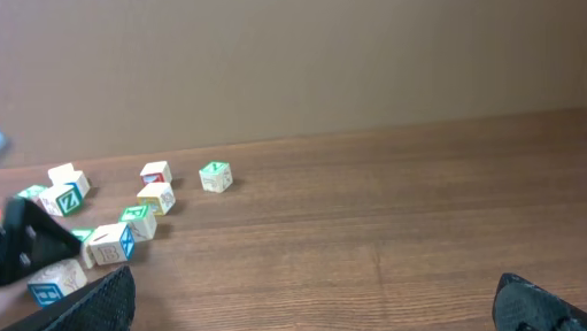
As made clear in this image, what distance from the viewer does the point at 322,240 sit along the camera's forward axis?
39.2 centimetres

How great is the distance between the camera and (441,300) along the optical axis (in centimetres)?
30.6

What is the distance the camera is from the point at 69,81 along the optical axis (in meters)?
0.59

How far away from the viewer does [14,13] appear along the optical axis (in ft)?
1.78

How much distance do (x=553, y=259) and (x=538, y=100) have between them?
388mm

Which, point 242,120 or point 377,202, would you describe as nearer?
point 377,202

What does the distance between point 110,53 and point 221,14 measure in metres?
0.18

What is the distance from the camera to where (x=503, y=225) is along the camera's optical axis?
14.82 inches

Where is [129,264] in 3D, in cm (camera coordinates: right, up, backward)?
(-16.9, -10.2, -39.6)

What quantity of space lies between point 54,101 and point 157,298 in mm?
423

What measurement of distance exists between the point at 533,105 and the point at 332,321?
0.54 meters

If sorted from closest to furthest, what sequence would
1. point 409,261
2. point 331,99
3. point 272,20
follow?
point 409,261 → point 272,20 → point 331,99

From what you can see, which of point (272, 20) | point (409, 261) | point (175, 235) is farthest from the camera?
point (272, 20)

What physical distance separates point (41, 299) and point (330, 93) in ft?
1.48

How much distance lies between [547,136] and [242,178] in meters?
0.46

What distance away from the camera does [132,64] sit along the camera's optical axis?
57.8 cm

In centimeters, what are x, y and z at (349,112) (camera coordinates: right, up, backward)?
(9.5, 9.0, -61.8)

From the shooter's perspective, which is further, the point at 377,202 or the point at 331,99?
the point at 331,99

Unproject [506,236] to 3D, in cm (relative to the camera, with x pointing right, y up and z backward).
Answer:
(21.3, -7.1, -36.2)

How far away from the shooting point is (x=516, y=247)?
0.35 metres

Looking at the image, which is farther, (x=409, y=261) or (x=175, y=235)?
(x=175, y=235)

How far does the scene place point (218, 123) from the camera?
625mm

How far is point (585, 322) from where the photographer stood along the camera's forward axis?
0.214 feet
